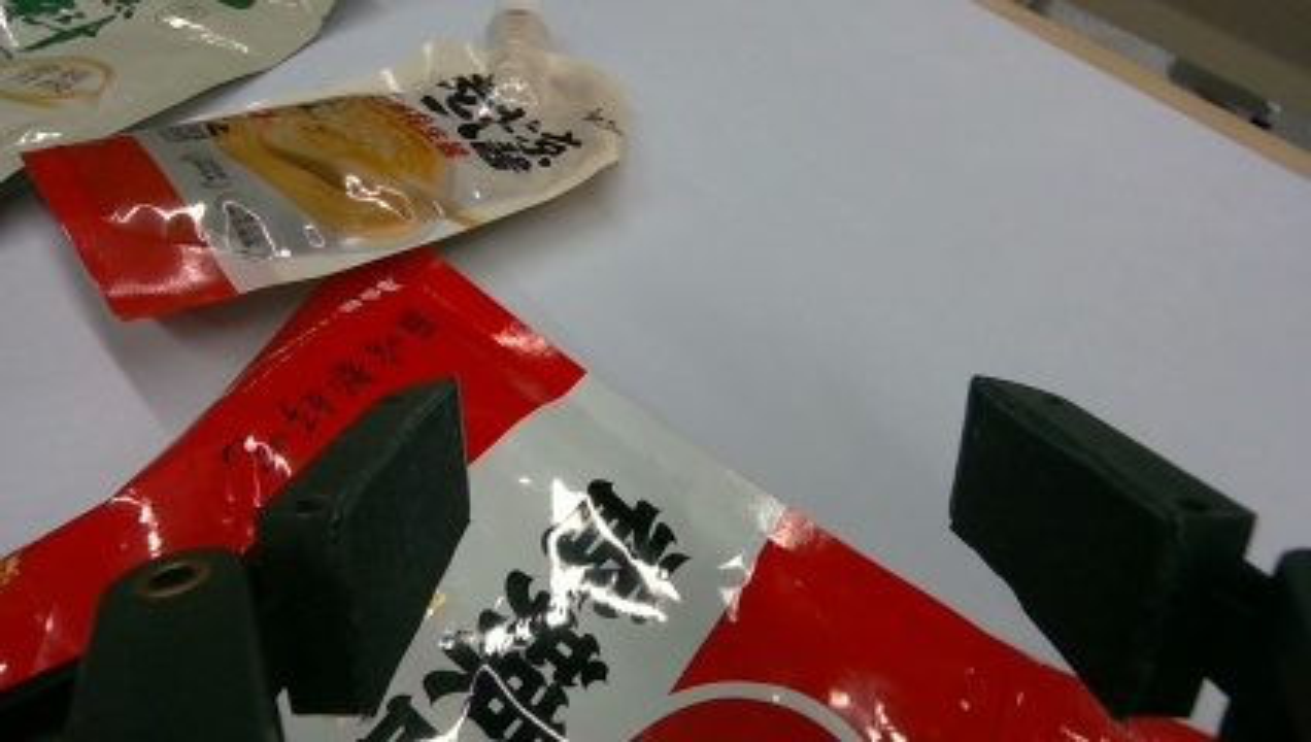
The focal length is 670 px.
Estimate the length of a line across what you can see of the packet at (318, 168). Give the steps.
Real size ≈ 15.4 cm
Edge pixels: (75, 245), (606, 79)
Apparent size = √((606 − 75)² + (245 − 79)²) = 556 px
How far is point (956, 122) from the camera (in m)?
0.28
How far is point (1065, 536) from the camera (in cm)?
7.6
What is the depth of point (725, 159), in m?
0.23
